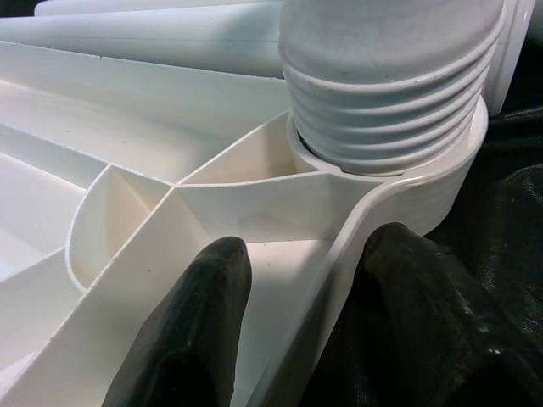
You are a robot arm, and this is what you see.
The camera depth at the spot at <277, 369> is 7.5 cm.
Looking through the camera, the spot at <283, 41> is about 8.2 cm away.
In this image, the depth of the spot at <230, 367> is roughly 7.4 cm.
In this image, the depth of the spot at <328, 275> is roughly 8.4 cm.
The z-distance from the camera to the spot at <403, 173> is 9.0 cm.
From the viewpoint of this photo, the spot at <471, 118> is 9.2 cm away.
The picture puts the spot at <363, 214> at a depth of 8.9 cm.
